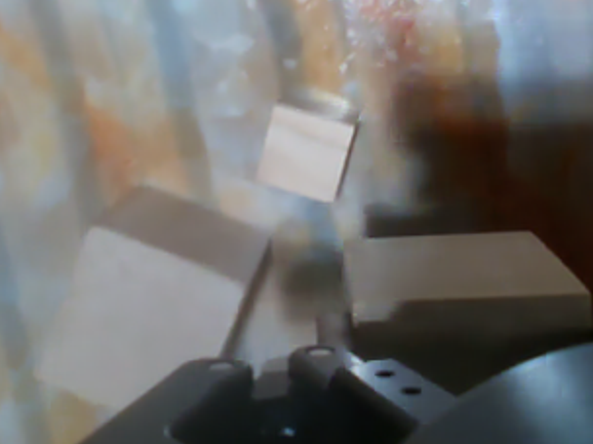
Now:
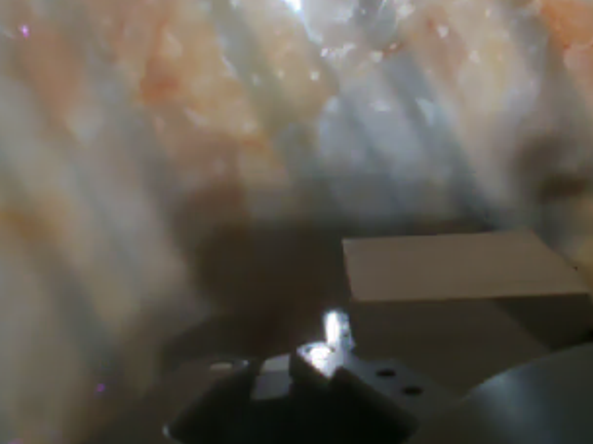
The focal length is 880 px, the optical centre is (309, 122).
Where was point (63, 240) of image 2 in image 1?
out of view
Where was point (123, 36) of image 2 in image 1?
out of view
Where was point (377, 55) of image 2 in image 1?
out of view
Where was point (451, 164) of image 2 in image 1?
out of view
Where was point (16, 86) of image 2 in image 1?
out of view
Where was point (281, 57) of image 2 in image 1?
out of view
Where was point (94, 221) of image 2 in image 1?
out of view
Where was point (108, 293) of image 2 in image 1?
out of view
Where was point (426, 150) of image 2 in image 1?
out of view
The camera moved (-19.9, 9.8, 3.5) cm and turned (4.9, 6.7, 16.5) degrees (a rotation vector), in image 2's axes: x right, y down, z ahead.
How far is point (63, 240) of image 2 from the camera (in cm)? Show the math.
Same point in image 1: out of view, so can't triangulate
Estimated depth ≈ 29.8 cm
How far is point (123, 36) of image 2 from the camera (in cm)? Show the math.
Same point in image 1: out of view, so can't triangulate
Estimated depth ≈ 29.5 cm
